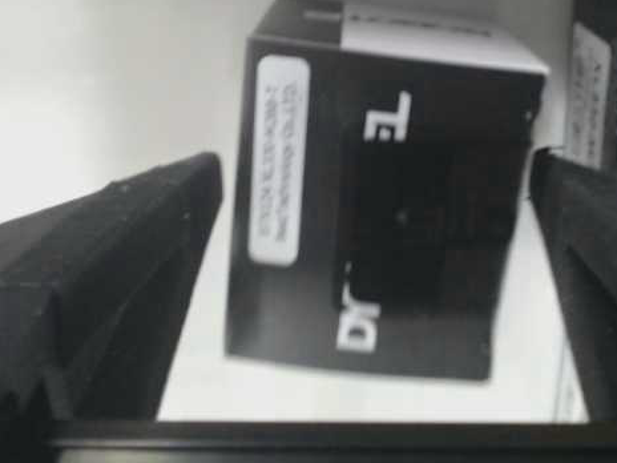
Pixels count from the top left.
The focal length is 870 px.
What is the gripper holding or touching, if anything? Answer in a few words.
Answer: Nothing, its fingers are open
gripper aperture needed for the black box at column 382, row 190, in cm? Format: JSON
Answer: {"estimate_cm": 4.6}
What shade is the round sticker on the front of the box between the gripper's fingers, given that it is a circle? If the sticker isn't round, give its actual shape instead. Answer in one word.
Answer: Rectangular
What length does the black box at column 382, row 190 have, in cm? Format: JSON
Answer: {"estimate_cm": 6.5}
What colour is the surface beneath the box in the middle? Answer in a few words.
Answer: White or light grey
